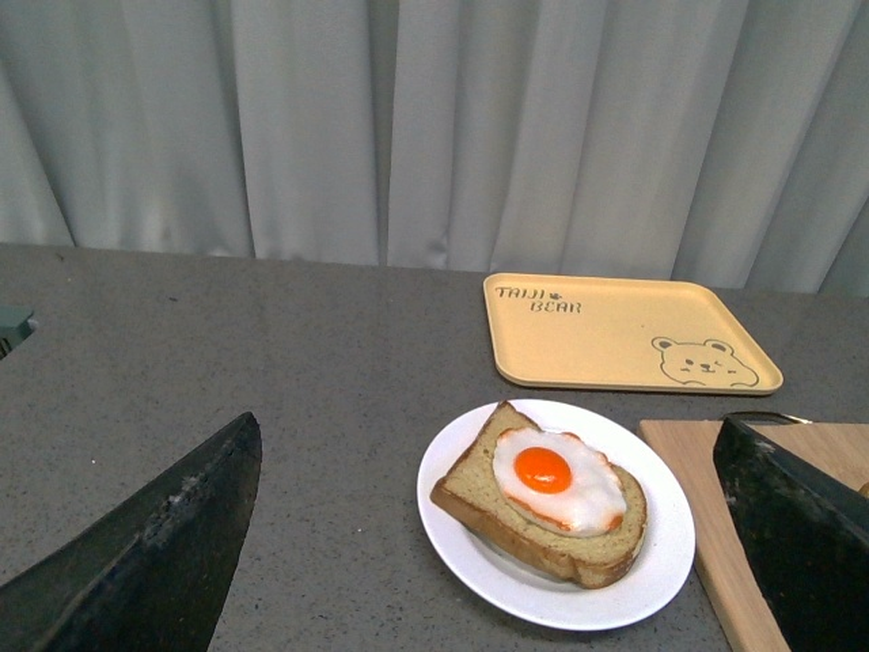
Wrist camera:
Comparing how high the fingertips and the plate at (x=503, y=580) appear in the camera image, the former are higher.
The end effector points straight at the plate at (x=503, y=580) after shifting 35 millimetres to the right and 238 millimetres down.
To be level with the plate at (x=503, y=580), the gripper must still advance 141 millimetres.
